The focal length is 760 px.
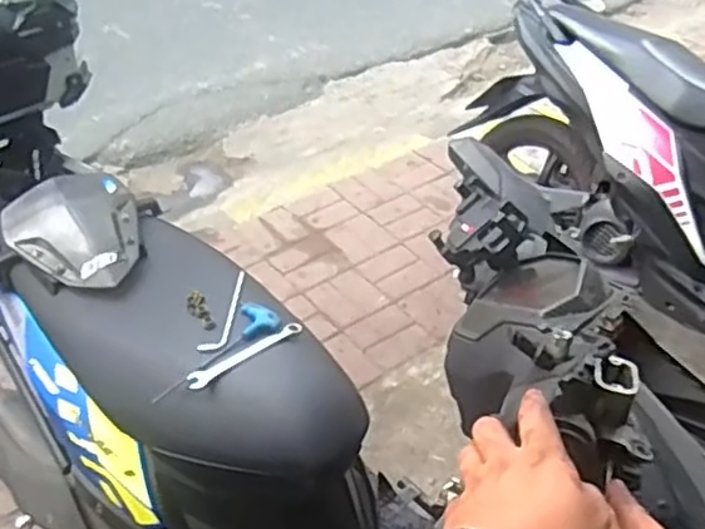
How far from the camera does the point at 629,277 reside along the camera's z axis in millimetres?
1963

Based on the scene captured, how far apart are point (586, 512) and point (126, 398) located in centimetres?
79.4

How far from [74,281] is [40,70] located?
406mm

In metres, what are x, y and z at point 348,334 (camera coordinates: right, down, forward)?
(-0.013, 0.202, 2.197)

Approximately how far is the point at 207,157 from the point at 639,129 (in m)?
1.637

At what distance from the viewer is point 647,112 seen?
72.44 inches

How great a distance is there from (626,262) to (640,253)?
0.203 feet

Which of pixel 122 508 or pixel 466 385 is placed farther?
pixel 122 508

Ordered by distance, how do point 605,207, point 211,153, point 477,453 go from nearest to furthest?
point 477,453, point 605,207, point 211,153

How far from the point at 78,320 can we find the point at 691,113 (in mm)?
1438

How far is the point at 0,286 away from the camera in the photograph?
1.248m

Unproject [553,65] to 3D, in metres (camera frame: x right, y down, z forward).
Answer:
(0.534, -0.527, 2.006)

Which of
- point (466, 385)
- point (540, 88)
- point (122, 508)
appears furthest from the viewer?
point (540, 88)

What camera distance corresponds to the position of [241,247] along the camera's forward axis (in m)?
2.536

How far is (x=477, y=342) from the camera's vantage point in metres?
0.695

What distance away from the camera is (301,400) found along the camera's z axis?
1.031 meters

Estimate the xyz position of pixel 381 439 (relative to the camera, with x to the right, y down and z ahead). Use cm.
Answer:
(7.9, 46.7, 202.0)

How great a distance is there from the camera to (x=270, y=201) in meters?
2.719

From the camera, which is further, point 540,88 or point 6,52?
point 540,88

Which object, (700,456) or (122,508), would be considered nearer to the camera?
(700,456)

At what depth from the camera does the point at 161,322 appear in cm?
109.2

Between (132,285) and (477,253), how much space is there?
62.4 cm

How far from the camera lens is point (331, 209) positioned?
268.5cm
